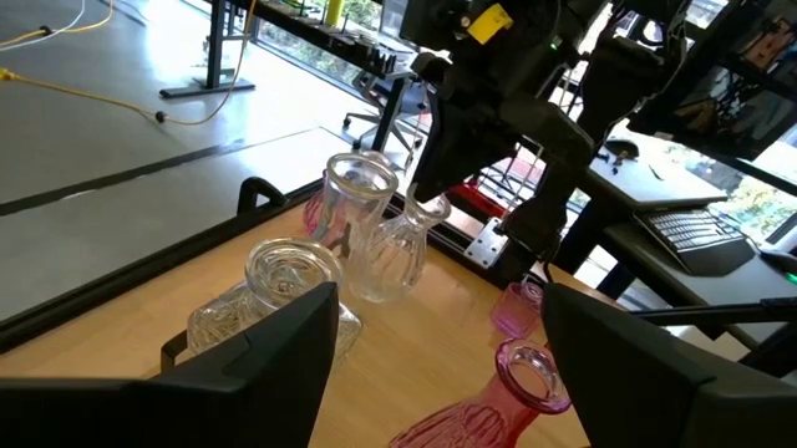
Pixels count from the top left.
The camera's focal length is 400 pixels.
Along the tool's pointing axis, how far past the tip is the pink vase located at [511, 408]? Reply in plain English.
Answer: The remaining forward travel before the fingers are even with the pink vase located at [511, 408] is 3.8 centimeters.
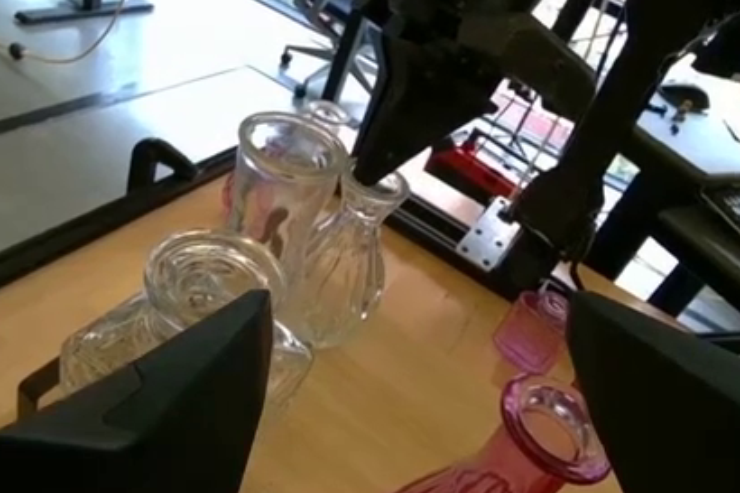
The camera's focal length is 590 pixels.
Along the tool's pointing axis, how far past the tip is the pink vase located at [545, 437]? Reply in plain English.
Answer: The remaining forward travel before the fingers are even with the pink vase located at [545, 437] is 3.8 centimeters.
